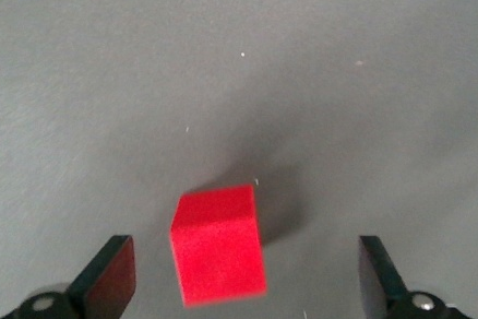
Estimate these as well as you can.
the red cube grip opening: 33 mm.
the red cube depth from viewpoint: 159 mm.
